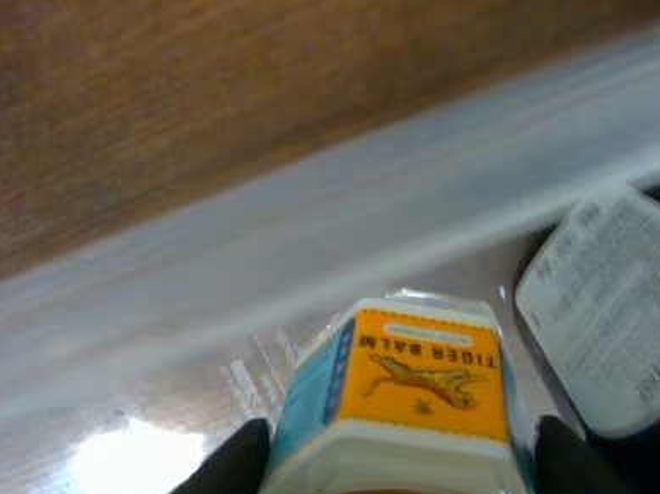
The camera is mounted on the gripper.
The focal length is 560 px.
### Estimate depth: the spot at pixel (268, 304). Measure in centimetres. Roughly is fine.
15 centimetres

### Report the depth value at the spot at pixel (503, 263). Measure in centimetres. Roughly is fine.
14 centimetres

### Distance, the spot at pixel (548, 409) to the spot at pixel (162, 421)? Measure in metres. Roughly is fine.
0.11 metres

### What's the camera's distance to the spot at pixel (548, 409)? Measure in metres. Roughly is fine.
0.15 metres

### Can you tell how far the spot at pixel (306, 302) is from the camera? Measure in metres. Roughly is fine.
0.15 metres

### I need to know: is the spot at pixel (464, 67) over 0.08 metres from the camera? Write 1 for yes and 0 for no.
1

